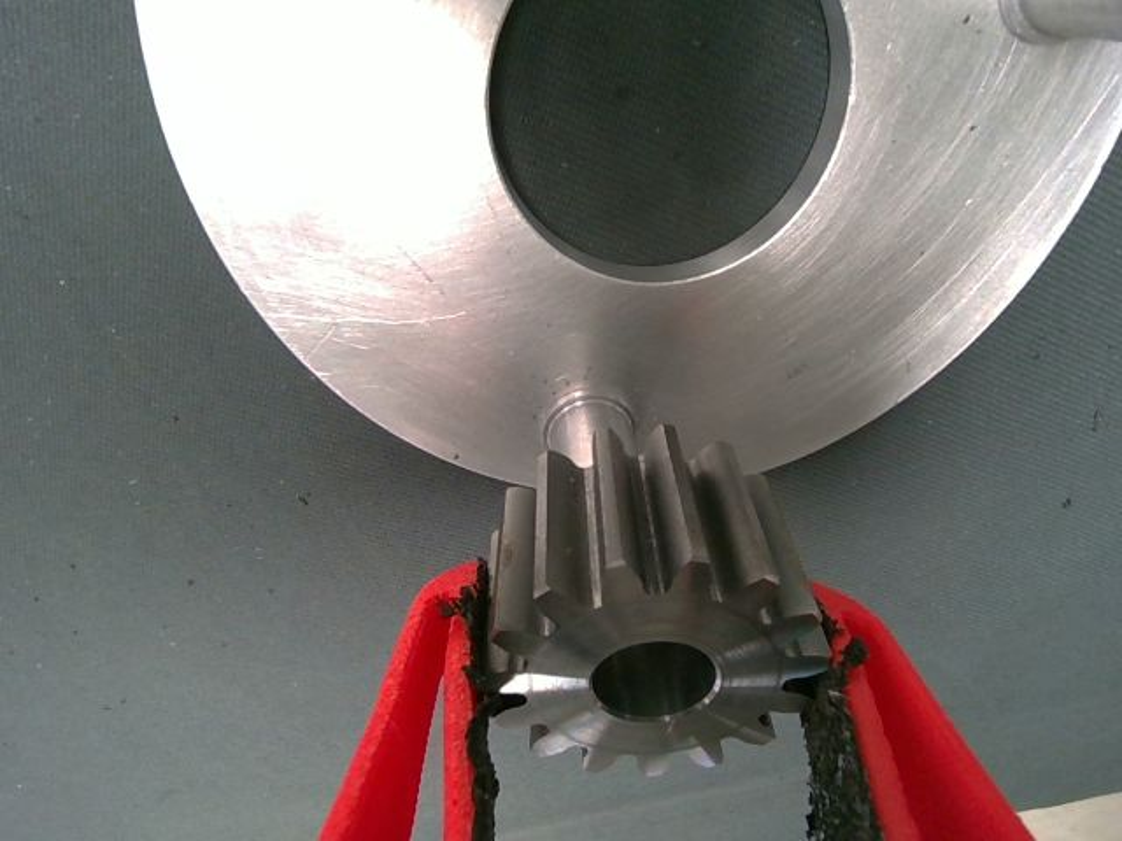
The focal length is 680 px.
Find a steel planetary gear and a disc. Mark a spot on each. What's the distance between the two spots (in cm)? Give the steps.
Steel planetary gear: pixel (656, 621), depth ≈ 7.5 cm
Disc: pixel (325, 123), depth ≈ 9.2 cm
Difference across the image ≈ 7.6 cm
Depth difference = 9.2 - 7.5 = 1.7 cm
Distance = sqrt(difference across the image^2 + depth difference^2) = sqrt(7.6^2 + 1.7^2) = 7.8 cm
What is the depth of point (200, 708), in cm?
16.4
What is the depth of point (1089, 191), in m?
0.112
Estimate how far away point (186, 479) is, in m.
0.127
